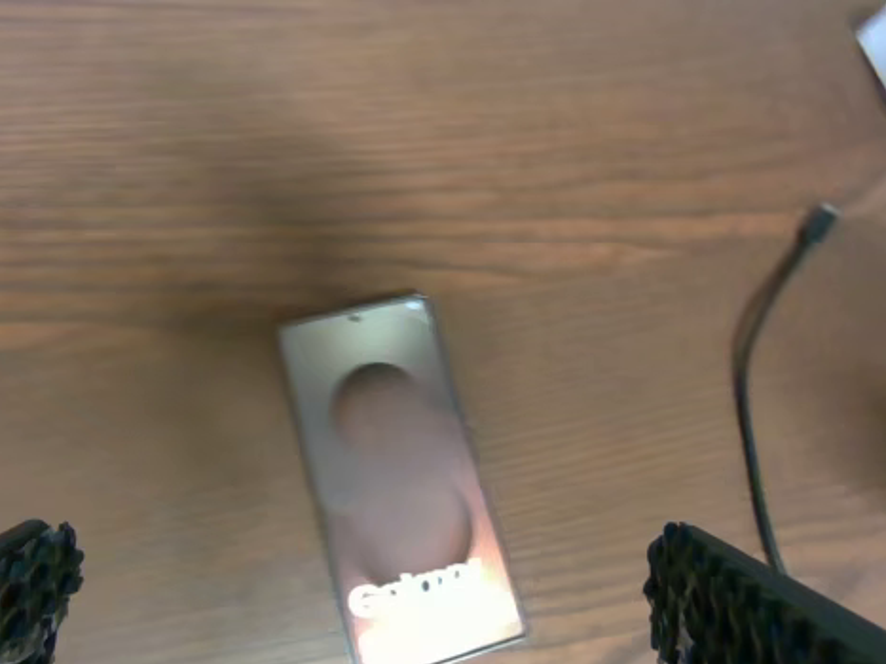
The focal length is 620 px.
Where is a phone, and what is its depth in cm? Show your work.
Pixel: (427, 600)
Opposite edges: (317, 508), (475, 465)
Size in the image = sqrt((475 - 317)**2 + (508 - 465)**2) = 164 px
Physical size ~ 7.5 cm
Distance = focal length * physical size / size in the image = 620 * 7.5 / 164 = 28.4 cm
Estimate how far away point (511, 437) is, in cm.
29.9
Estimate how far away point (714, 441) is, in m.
0.31
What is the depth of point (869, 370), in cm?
34.2
